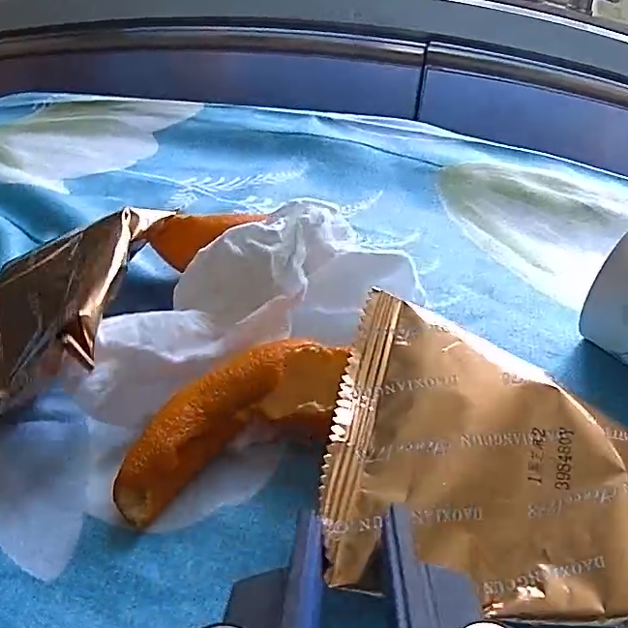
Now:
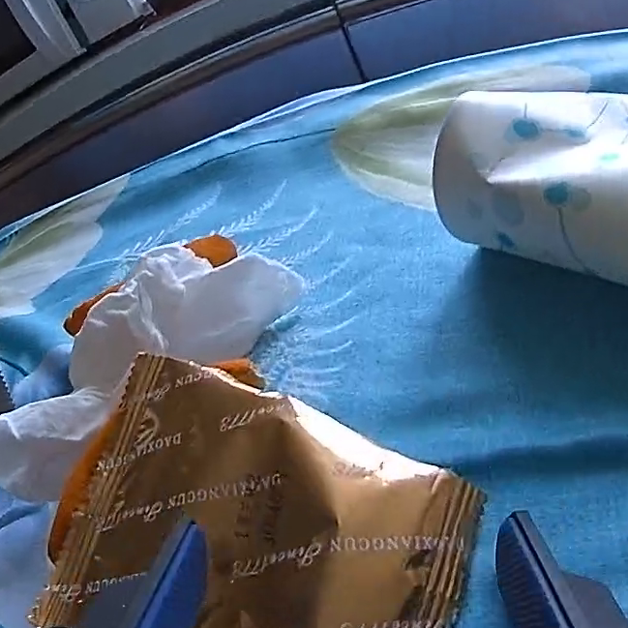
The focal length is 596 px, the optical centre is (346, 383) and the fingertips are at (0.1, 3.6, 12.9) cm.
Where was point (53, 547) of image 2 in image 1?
[129, 475]
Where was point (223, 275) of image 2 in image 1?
[367, 260]
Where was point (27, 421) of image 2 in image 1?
[122, 328]
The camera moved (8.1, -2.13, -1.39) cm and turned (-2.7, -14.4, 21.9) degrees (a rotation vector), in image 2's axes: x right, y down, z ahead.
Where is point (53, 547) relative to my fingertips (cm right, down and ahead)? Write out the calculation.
Match in image 1: (129, 475)
Lens distortion: too large to triangulate
Depth by eye ≈ 15.9 cm
Right of the camera ≈ -8.8 cm
Down from the camera ≈ 4.9 cm
Offset = (right, down, depth) - fingertips = (-8.8, 4.9, 15.9) - (0.1, 3.6, 12.9) = (-8.9, 1.3, 3.0) cm
Is that point where the fingertips would close? no
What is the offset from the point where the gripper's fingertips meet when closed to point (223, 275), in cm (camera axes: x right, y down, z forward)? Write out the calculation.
Match in image 1: (367, 260)
Lens distortion: small
Corrected for the turn = (367, 260) rotated by (2.7, 14.4, -21.9) degrees = (463, 199)
Disparity in x = 463 - 223 = 240 px
Pixels from centre = 463 - 346 = 117 px
Depth = (focal length * move right - pixels from centre * move ahead) / disparity = (596 * 8.1 - 117 * (-1.39)) / 240 = (4827.6 - (-162.63)) / 240 = 4990.23 / 240 = 20.8 cm
Right of the camera ≈ -4.4 cm
Down from the camera ≈ -3.9 cm
Offset = (right, down, depth) - fingertips = (-4.4, -3.9, 20.8) - (0.1, 3.6, 12.9) = (-4.5, -7.5, 7.9) cm
Is that point where the fingertips would close? no
